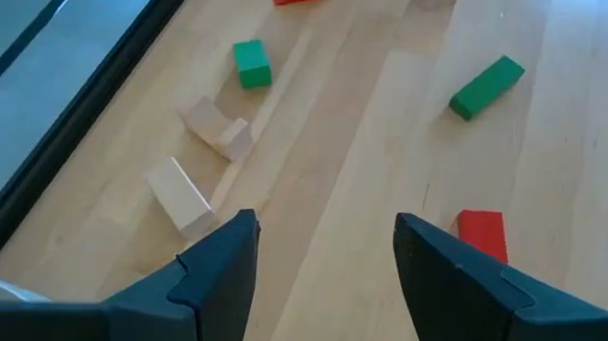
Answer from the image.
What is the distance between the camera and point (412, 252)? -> 93 mm
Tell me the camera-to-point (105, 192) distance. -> 343 mm
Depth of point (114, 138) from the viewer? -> 368 mm
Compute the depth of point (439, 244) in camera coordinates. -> 84 mm
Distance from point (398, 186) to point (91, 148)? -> 287 mm
